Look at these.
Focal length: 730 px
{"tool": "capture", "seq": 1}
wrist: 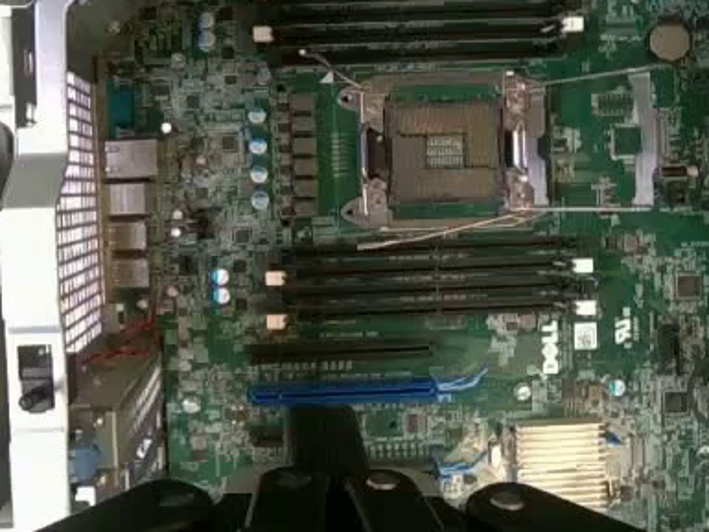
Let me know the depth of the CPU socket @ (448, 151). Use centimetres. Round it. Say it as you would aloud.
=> Thirty-six centimetres
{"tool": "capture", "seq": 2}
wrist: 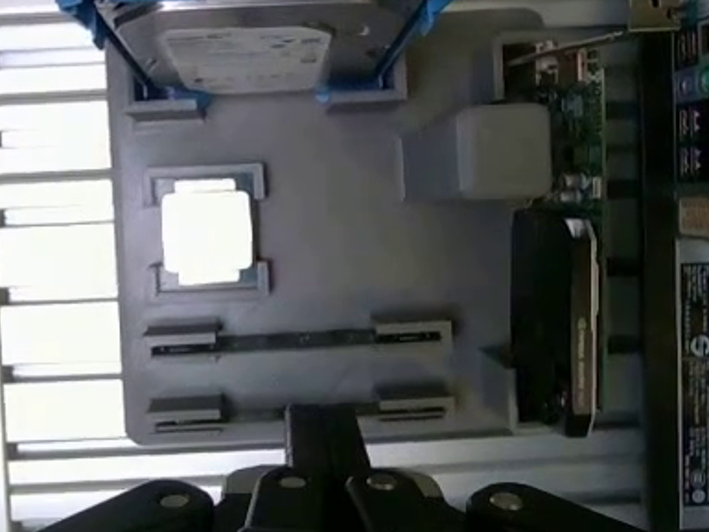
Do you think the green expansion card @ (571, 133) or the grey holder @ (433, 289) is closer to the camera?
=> The green expansion card
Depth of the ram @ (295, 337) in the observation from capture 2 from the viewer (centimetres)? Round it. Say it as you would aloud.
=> Thirty-six centimetres
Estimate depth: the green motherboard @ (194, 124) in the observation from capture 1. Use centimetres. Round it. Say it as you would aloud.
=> Thirty-four centimetres
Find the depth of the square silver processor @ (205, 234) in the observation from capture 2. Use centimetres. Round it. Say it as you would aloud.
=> Thirty-four centimetres
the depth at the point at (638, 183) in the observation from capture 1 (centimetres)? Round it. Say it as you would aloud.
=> Thirty-seven centimetres
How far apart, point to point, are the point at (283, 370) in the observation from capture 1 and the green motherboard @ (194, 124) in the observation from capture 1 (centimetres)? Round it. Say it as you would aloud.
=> Thirteen centimetres
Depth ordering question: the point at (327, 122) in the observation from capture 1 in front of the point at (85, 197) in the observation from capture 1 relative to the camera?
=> No
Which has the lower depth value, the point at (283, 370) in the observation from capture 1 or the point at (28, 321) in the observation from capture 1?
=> The point at (28, 321) in the observation from capture 1
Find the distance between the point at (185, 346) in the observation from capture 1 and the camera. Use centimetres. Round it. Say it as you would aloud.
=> Thirty-six centimetres
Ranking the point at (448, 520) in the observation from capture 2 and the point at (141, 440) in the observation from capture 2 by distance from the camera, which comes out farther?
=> The point at (141, 440) in the observation from capture 2
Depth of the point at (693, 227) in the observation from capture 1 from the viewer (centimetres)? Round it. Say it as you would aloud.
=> Thirty-eight centimetres
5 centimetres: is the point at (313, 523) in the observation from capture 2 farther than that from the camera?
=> Yes
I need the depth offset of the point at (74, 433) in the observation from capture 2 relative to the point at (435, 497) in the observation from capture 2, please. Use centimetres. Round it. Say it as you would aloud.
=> Twenty-five centimetres
